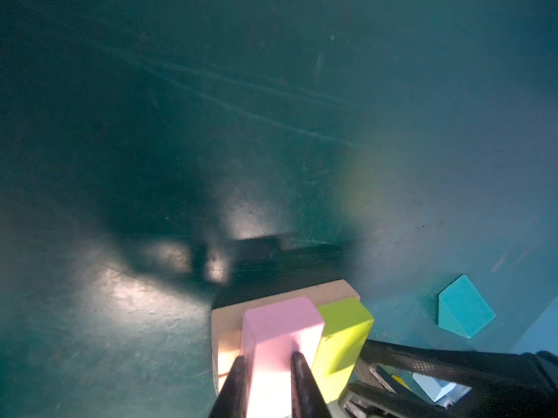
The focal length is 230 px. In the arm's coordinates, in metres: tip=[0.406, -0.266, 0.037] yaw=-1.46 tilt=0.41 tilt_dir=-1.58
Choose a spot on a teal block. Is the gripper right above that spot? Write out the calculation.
Teal block: at (465, 311)
Spot straight below the gripper: (266, 368)
Offset right in the picture: about 0.187 m
Offset up in the picture: about -0.060 m, ignoring height (the point only appears above the landing spot because of the viewpoint)
Picture right, in the arm's axes = (cos(yaw), sin(yaw)) = (cos(-1.46), sin(-1.46)) = (0.111, -0.994)
Picture up, in the arm's axes = (-sin(yaw), cos(yaw)) = (0.994, 0.111)
Move = offset right * picture right + offset up * picture up = 0.187 * (0.111, -0.994) + (-0.060) * (0.994, 0.111) = (-0.039, -0.193) m
Goal = tip + move = (0.406, -0.266) + (-0.039, -0.193) = (0.367, -0.459) m
Distance to move = sqrt((-0.039)^2 + (-0.193)^2) = 0.197 m
Lined up (within 0.02 m)? 0.197 >= 0.02, so no
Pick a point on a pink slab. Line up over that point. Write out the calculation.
Pink slab: at (283, 327)
Spot straight below the gripper: (266, 368)
Offset right in the picture: about 0.007 m
Offset up in the picture: about 0.020 m
Picture right, in the arm's axes = (cos(yaw), sin(yaw)) = (cos(-1.46), sin(-1.46)) = (0.111, -0.994)
Picture up, in the arm's axes = (-sin(yaw), cos(yaw)) = (0.994, 0.111)
Move = offset right * picture right + offset up * picture up = 0.007 * (0.111, -0.994) + 0.020 * (0.994, 0.111) = (0.021, -0.005) m
Goal = tip + move = (0.406, -0.266) + (0.021, -0.005) = (0.427, -0.271) m
Distance to move = sqrt(0.021^2 + (-0.005)^2) = 0.022 m
Lined up already (within 0.02 m)? 0.022 >= 0.02, so no
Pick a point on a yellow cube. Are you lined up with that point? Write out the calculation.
Yellow cube: at (348, 319)
Spot straight below the gripper: (266, 368)
Offset right in the picture: about 0.040 m
Offset up in the picture: about 0.008 m
Picture right, in the arm's axes = (cos(yaw), sin(yaw)) = (cos(-1.46), sin(-1.46)) = (0.111, -0.994)
Picture up, in the arm's axes = (-sin(yaw), cos(yaw)) = (0.994, 0.111)
Move = offset right * picture right + offset up * picture up = 0.040 * (0.111, -0.994) + 0.008 * (0.994, 0.111) = (0.012, -0.039) m
Goal = tip + move = (0.406, -0.266) + (0.012, -0.039) = (0.418, -0.305) m
Distance to move = sqrt(0.012^2 + (-0.039)^2) = 0.041 m
Lined up (within 0.02 m)? 0.041 >= 0.02, so no
